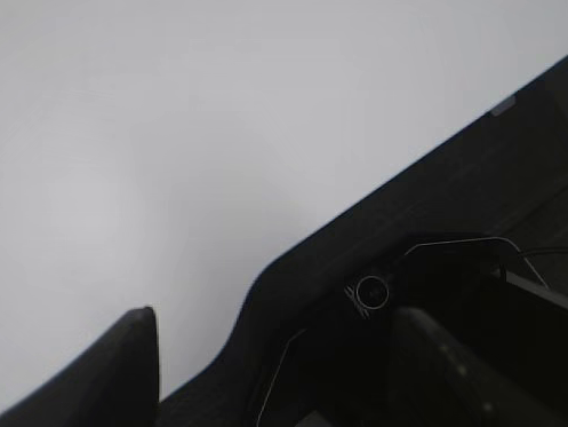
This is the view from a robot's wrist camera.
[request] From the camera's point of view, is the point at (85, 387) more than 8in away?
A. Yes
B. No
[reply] B
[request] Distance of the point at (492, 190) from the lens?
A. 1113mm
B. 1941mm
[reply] A
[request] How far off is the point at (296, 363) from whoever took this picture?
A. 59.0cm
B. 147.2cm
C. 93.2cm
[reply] C
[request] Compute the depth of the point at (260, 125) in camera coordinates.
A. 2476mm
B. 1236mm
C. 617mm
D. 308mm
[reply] D
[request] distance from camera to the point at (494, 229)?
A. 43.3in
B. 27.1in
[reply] A
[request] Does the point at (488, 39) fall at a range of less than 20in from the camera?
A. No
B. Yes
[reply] B
